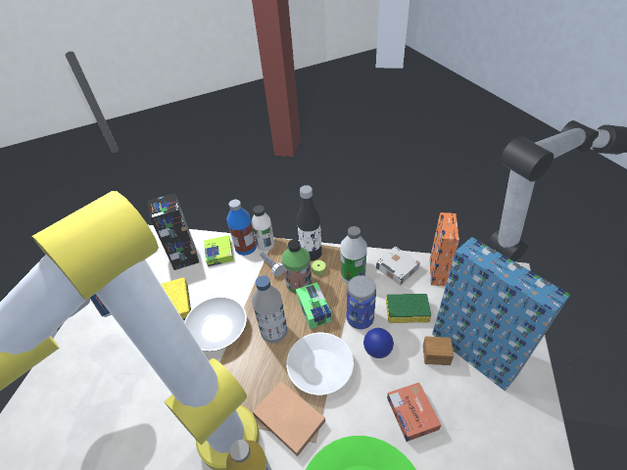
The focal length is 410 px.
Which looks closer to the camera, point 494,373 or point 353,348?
point 494,373

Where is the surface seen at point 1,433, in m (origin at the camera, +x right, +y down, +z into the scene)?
(-0.652, 0.415, 0.864)

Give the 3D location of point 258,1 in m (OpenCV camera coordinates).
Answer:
(-0.297, -1.253, 2.217)

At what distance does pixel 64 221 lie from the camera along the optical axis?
45.9 centimetres

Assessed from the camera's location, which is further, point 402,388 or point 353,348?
point 353,348

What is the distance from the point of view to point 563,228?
2.291 metres

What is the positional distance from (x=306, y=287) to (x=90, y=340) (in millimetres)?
541

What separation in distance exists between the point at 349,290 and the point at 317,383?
0.694 feet

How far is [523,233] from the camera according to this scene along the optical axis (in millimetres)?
2283

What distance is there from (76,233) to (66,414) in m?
0.642

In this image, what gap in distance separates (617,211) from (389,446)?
7.563ft

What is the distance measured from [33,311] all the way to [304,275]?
62.5 centimetres

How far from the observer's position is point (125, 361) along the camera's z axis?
3.161ft

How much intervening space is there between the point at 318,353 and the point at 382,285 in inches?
10.07

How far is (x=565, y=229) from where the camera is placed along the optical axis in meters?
2.285

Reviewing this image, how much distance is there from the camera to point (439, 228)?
3.263 ft

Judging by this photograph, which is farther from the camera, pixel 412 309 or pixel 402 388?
pixel 412 309

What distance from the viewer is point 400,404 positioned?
2.729ft

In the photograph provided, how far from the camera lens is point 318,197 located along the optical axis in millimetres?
2593

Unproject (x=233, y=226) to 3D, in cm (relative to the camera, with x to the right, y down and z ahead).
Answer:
(-21.2, -2.2, 109.7)

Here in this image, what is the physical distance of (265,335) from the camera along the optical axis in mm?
953
